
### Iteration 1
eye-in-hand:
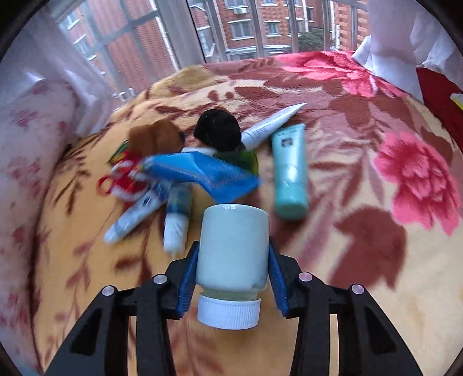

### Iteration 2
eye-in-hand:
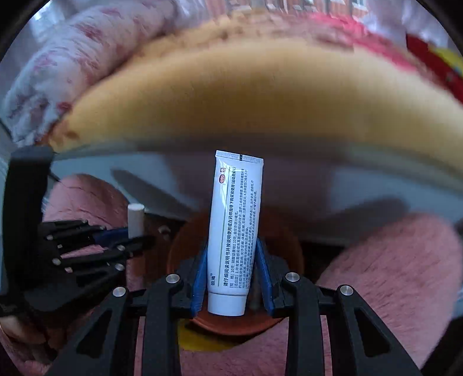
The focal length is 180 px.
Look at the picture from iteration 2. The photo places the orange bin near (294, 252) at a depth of 11.0 inches.
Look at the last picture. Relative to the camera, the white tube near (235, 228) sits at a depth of 4.1 inches.
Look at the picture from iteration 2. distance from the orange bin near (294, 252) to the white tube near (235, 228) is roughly 8.7 inches
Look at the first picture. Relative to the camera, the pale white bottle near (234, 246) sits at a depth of 3.5 inches.
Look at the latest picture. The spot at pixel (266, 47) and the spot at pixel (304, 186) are 6.7 inches apart.
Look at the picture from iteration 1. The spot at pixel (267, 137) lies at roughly 8.2 inches from the camera.
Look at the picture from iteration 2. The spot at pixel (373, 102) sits 3.5 inches from the camera.
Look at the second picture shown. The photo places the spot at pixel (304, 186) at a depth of 8.7 inches.
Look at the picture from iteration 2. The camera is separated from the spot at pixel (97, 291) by 2.9 inches.
